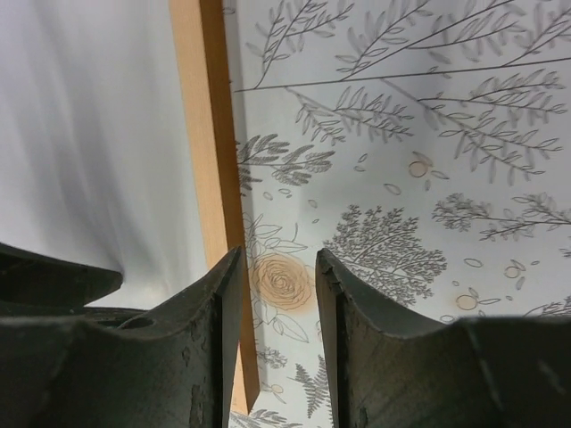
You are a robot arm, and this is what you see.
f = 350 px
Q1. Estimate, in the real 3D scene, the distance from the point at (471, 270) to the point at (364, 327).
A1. About 11.9 cm.

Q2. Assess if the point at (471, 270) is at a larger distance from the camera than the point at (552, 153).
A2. Yes.

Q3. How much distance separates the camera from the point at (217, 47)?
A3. About 15.5 cm.

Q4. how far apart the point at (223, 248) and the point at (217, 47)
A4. About 9.8 cm.

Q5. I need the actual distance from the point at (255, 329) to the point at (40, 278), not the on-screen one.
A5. About 13.3 cm.

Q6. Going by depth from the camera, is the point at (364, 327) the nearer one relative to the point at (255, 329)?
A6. Yes.

